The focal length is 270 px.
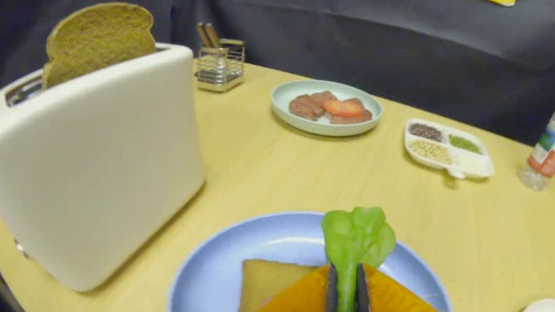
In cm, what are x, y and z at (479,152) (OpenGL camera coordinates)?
(34.4, 0.4, -37.6)

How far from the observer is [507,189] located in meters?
0.300

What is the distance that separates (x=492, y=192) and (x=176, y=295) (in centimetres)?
41.0

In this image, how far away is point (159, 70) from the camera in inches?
6.94

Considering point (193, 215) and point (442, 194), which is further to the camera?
point (442, 194)

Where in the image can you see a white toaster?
(90,167)

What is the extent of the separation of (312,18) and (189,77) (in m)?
0.622

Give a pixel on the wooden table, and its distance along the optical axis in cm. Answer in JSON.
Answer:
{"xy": [285, 167], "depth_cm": 35.1}

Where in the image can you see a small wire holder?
(220, 64)

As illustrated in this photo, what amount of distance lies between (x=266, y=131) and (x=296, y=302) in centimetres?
35.0

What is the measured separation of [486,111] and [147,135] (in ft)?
2.547

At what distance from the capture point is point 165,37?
2.754 feet

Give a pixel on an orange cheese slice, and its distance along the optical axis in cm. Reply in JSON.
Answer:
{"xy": [306, 311], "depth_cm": 9.2}

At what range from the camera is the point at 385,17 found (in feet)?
1.942

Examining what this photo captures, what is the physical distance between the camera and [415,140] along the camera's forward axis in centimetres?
39.7

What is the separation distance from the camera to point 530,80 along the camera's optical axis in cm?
45.9

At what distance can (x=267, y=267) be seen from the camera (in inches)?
7.44

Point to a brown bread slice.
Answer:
(97, 39)

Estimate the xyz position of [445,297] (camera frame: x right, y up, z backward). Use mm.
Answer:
(114, -126, -148)

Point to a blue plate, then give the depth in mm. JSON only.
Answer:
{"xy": [209, 281], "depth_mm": 185}

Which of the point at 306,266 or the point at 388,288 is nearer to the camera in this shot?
the point at 388,288

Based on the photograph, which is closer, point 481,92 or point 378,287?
point 378,287

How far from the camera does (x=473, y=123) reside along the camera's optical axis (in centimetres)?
61.2
